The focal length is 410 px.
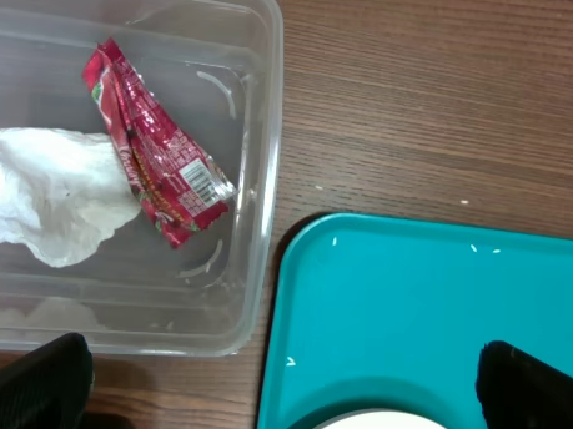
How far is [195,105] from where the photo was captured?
0.29 metres

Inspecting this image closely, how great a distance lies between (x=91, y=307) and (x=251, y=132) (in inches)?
6.77

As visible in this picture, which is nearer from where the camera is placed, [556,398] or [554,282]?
[556,398]

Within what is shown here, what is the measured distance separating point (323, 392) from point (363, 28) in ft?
0.93

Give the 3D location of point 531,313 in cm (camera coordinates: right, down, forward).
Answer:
(20.3, 8.3, 33.5)

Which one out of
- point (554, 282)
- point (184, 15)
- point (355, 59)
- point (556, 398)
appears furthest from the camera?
point (554, 282)

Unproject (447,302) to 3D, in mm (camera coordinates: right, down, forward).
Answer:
(129, 71, 325)

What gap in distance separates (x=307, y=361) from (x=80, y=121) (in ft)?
0.79

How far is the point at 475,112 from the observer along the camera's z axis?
1.060ft

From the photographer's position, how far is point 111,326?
29.5 centimetres

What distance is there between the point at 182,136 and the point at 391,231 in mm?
169

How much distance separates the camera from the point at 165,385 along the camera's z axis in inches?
11.94

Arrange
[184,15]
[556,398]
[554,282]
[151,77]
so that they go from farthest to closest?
[554,282], [151,77], [184,15], [556,398]

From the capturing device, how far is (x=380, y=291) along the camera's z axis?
31.7 centimetres

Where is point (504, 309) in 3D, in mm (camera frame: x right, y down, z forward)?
(180, 79, 332)

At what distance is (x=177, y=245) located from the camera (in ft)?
0.90

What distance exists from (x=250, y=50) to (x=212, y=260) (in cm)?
15.6

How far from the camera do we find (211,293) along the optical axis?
30.2 centimetres

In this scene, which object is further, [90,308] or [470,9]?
[470,9]

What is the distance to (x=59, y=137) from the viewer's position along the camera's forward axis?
25.1 centimetres

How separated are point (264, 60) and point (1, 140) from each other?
0.17 metres

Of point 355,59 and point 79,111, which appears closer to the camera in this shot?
point 79,111

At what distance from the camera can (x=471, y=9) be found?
318 millimetres
